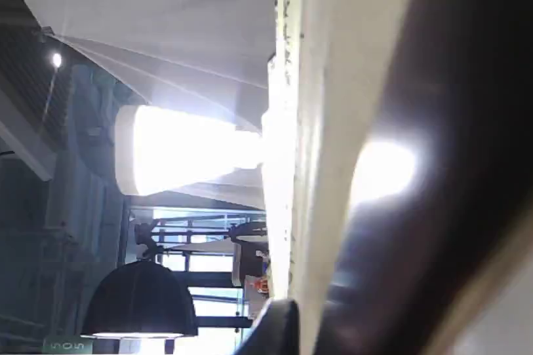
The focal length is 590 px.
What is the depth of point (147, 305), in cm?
422.0
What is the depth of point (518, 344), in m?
0.672
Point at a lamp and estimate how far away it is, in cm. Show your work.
Position in the image: (141, 308)
Edge pixels: (91, 299), (191, 299)
Span in pixels = 191 − 91 = 100 px
Actual span ≈ 71.1 cm
Distance from the camera = focal length × actual span ÷ span in pixels = 590 × 71.1 ÷ 100 = 419.5 cm
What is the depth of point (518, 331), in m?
0.677
